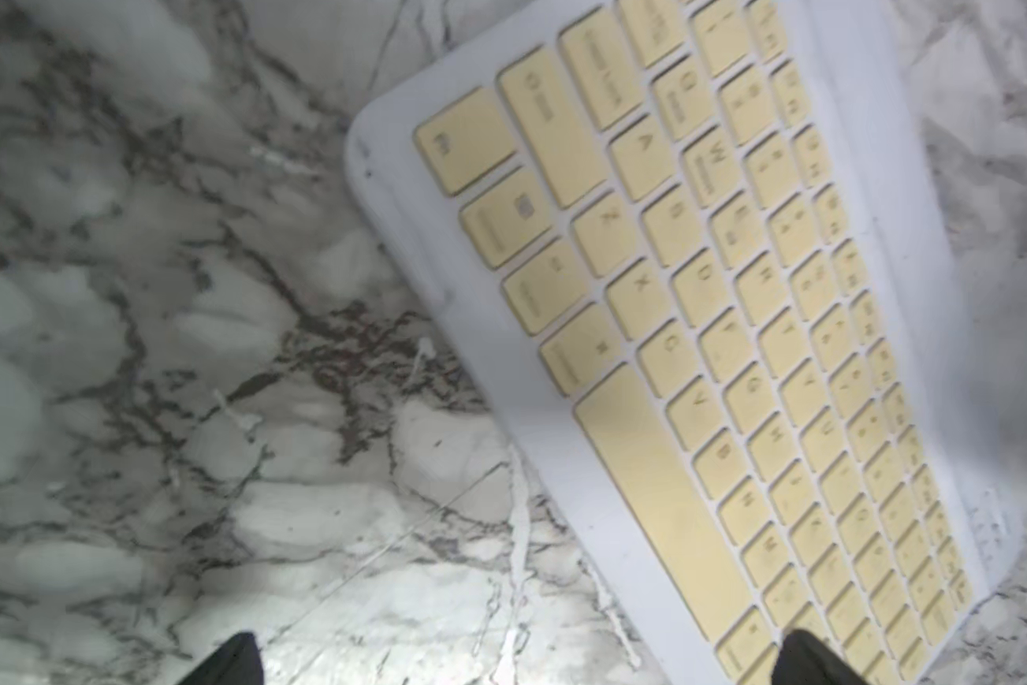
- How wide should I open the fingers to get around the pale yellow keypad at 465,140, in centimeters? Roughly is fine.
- The pale yellow keypad at 465,140: about 2 centimeters.
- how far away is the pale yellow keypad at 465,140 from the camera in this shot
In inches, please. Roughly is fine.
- About 4 inches.
